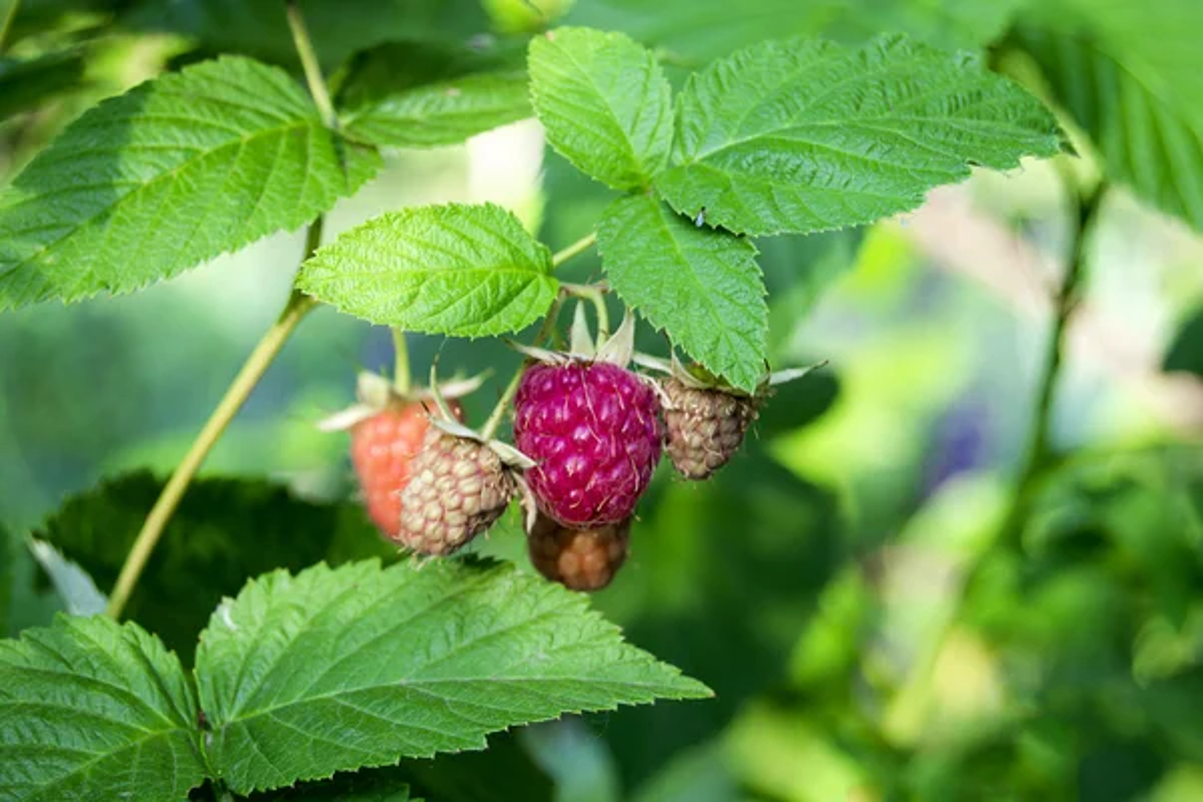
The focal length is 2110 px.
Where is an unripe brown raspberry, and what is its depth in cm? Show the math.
Pixel: (452, 494)
Opposite edges: (418, 552), (484, 444)
Span in the image = sqrt((484 - 418)^2 + (552 - 444)^2) = 127 px
True span ≈ 1.6 cm
Depth = focal length * true span / span in the image = 2110 * 1.6 / 127 = 26.6 cm
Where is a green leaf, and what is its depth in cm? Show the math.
Pixel: (402, 666)
Opposite edges: (201, 686), (702, 686)
Span in the image = 702 - 201 = 501 px
True span ≈ 6.3 cm
Depth = focal length * true span / span in the image = 2110 * 6.3 / 501 = 26.5 cm
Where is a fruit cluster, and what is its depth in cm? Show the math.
Pixel: (550, 454)
Opposite edges: (361, 482), (754, 418)
Span in the image = sqrt((754 - 361)^2 + (482 - 418)^2) = 398 px
True span ≈ 5.1 cm
Depth = focal length * true span / span in the image = 2110 * 5.1 / 398 = 27.0 cm
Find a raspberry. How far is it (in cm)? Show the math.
Pixel: (586, 440)
Opposite edges: (572, 359), (604, 524)
Span in the image = sqrt((604 - 572)^2 + (524 - 359)^2) = 168 px
True span ≈ 2.1 cm
Depth = focal length * true span / span in the image = 2110 * 2.1 / 168 = 26.4 cm
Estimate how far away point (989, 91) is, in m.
0.269
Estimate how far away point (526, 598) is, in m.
0.271
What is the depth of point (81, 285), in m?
0.270
